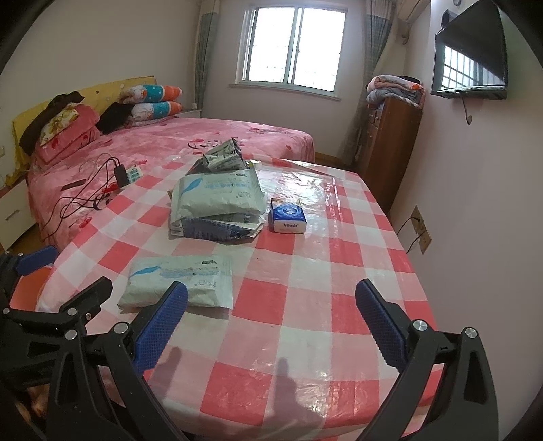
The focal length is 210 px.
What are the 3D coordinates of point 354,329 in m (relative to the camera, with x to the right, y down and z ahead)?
(0.093, 0.120, 0.204)

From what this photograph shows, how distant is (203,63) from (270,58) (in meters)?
0.98

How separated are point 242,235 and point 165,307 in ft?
0.71

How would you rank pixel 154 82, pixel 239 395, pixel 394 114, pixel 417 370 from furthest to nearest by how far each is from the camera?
pixel 154 82, pixel 394 114, pixel 239 395, pixel 417 370

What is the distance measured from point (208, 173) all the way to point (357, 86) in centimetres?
260.1

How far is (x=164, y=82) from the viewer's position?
207.5 centimetres

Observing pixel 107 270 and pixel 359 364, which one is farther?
pixel 107 270

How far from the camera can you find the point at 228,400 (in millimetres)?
133

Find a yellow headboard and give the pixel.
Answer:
[112,88]

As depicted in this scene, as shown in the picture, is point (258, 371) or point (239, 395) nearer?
point (239, 395)

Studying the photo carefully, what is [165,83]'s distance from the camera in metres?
2.10

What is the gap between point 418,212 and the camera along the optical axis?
3.225ft

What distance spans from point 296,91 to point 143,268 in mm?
2765

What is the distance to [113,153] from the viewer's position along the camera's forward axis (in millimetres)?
920

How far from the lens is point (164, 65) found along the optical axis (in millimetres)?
1912

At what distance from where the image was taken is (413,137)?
3.933 ft

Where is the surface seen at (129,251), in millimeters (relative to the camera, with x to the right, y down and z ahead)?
(-216, 41, 259)

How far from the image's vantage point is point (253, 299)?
0.755ft
